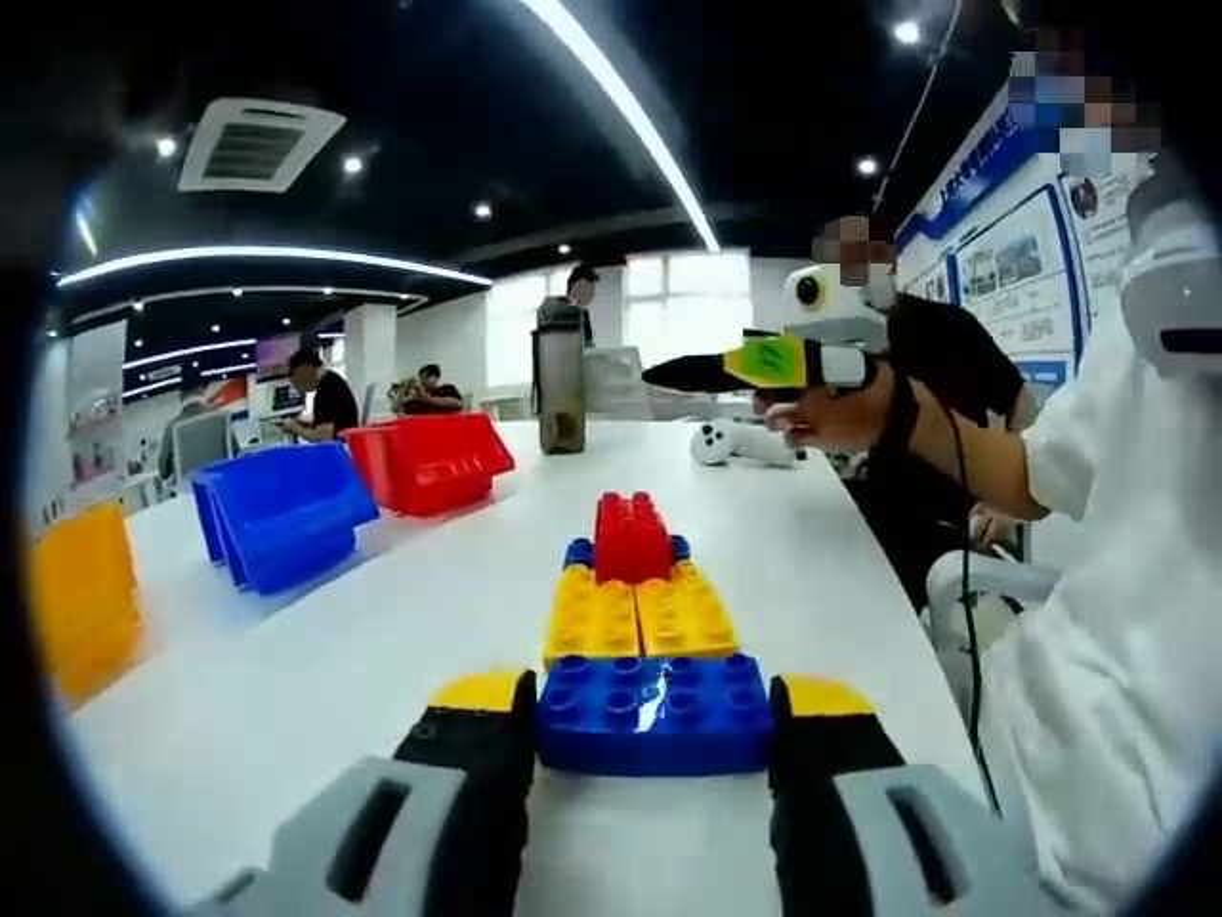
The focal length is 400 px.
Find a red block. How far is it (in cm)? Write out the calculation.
Location: (632, 535)
Endpoints: (592, 538), (671, 538)
Span in the image = 671 - 592 = 79 px
Actual span ≈ 3.3 cm
Distance from the camera = focal length × actual span / span in the image = 400 × 3.3 / 79 = 16.7 cm
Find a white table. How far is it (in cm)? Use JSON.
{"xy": [382, 650], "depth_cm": 14.4}
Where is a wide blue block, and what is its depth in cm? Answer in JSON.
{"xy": [653, 736], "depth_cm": 8.8}
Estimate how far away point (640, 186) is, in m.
3.02
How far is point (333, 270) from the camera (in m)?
3.24
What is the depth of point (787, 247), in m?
4.11
